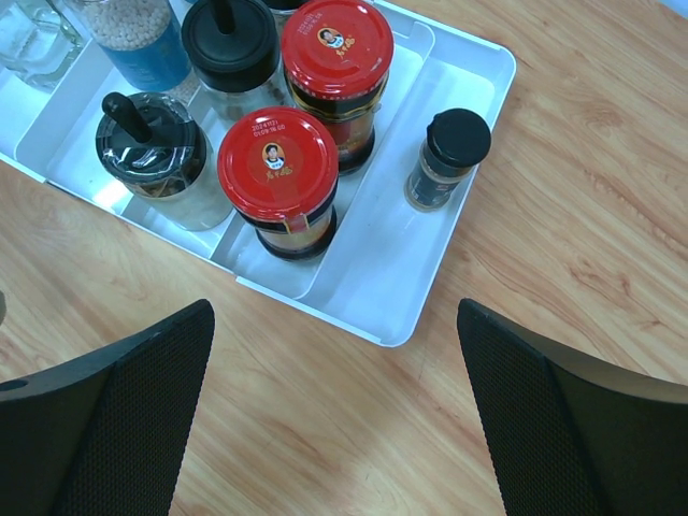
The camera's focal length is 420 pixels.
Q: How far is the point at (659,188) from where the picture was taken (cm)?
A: Roughly 37.3 cm
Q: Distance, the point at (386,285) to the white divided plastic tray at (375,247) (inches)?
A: Roughly 1.3 in
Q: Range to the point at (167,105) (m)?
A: Roughly 0.256 m
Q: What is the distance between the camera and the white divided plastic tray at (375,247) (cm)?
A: Roughly 35.7 cm
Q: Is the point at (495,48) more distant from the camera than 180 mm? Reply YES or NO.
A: YES
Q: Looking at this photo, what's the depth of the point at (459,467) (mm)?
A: Roughly 326 mm
